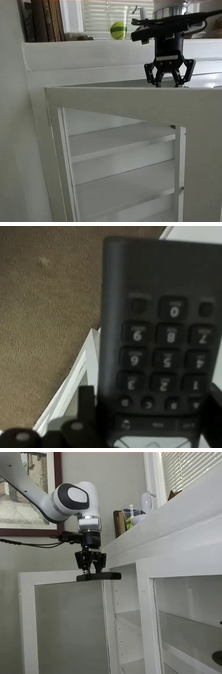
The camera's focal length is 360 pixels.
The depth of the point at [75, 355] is 1267 millimetres.
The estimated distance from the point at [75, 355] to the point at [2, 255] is 417 millimetres.
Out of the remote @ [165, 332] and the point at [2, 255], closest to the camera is the remote @ [165, 332].
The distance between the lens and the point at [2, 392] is 1268 millimetres.
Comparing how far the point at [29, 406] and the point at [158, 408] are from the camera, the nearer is the point at [158, 408].
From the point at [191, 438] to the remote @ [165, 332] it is 48 millimetres.
